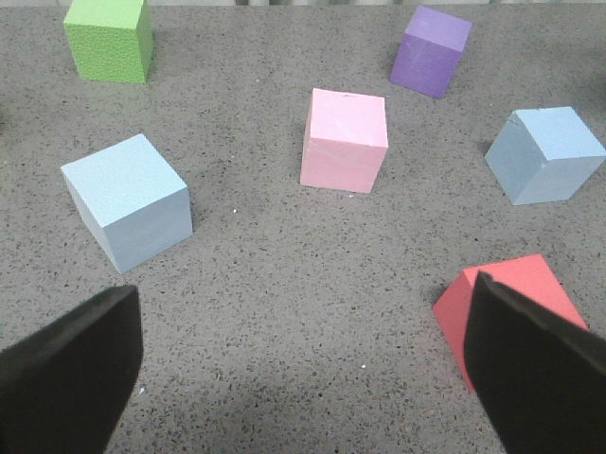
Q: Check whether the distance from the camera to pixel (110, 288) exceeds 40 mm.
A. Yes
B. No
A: A
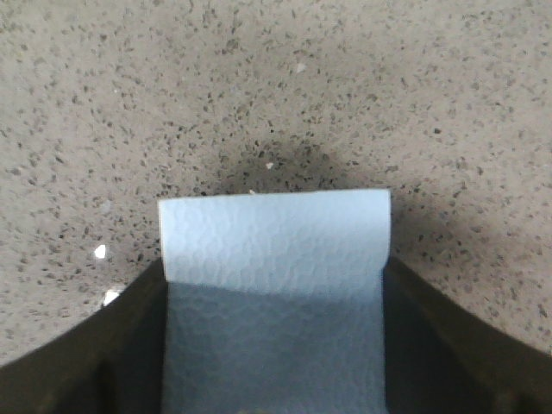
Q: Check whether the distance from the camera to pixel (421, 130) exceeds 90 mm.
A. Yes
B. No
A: A
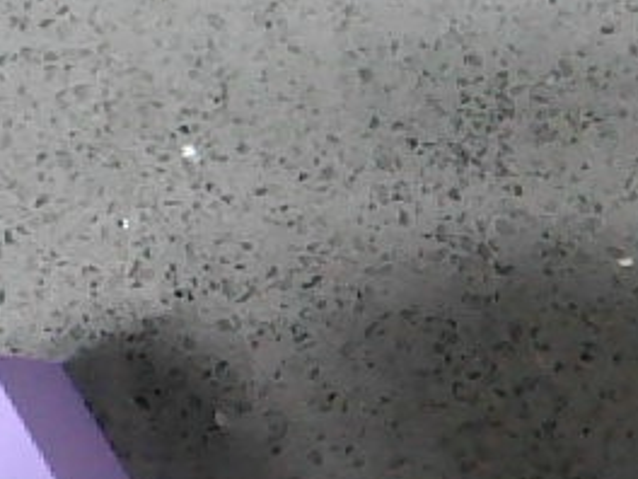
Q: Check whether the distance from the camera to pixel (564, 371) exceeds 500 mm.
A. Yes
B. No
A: B
